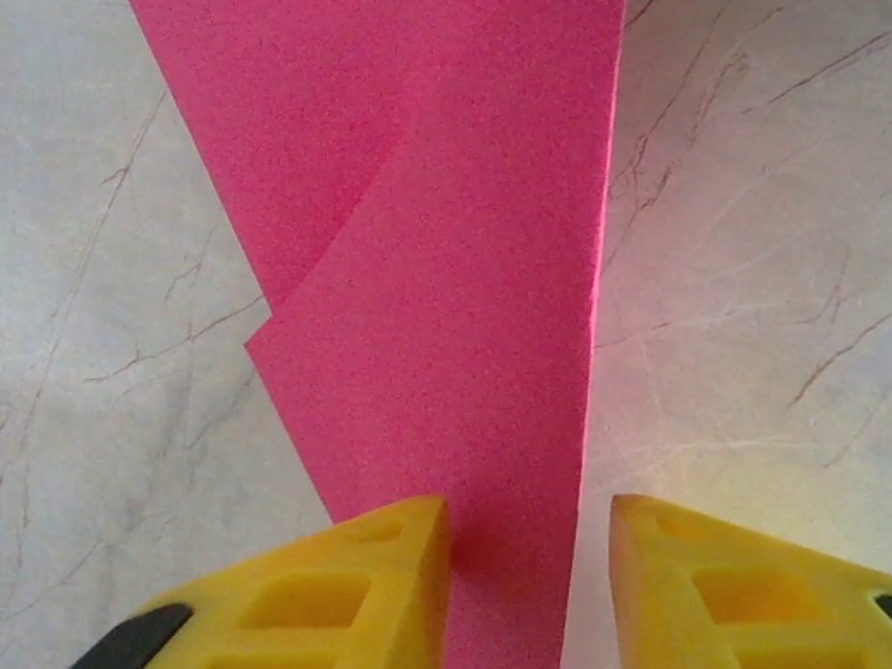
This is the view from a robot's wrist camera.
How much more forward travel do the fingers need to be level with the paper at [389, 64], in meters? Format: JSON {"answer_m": 0.051}
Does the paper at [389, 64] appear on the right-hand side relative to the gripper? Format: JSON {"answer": false}
